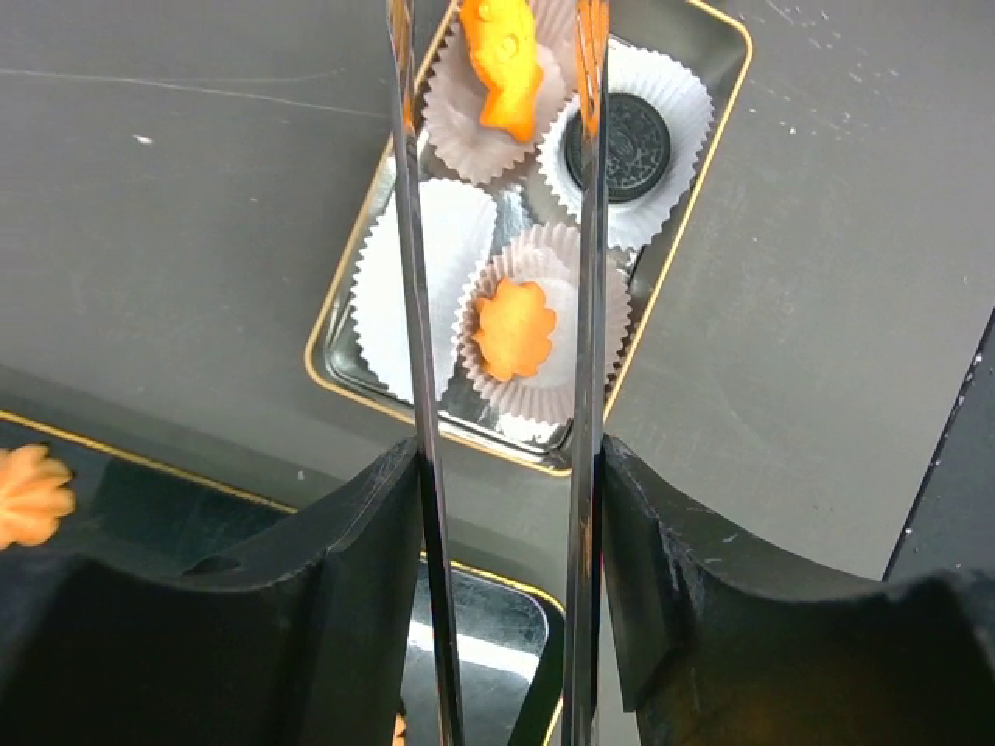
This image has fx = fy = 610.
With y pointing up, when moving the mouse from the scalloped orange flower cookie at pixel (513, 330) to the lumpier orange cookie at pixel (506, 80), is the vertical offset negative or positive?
Positive
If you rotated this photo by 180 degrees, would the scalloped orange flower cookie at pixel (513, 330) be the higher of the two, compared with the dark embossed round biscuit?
Yes
